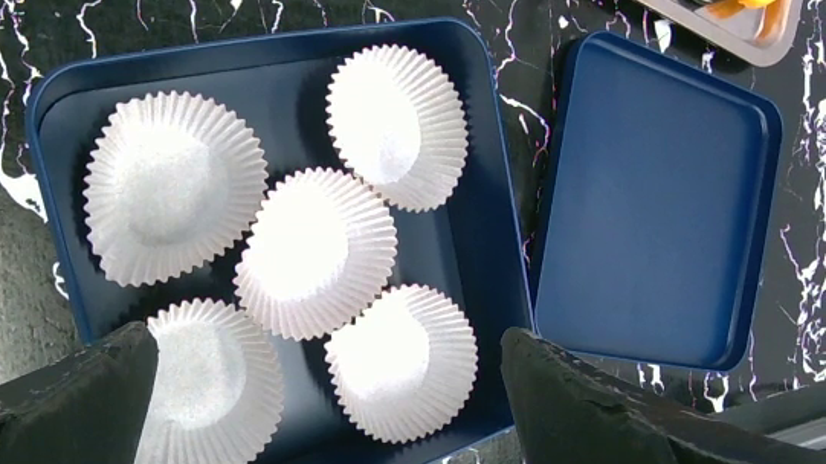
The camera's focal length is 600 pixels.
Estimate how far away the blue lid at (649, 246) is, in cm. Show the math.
Actual size ≈ 18.6 cm
Endpoints: (632, 357), (679, 63)
Size in pixels = √((679 − 632)² + (357 − 63)²) = 298 px
Depth = focal length × actual size / size in pixels = 600 × 18.6 / 298 = 37.4 cm
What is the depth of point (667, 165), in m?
0.38
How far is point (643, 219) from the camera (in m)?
0.37
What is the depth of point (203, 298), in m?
0.27
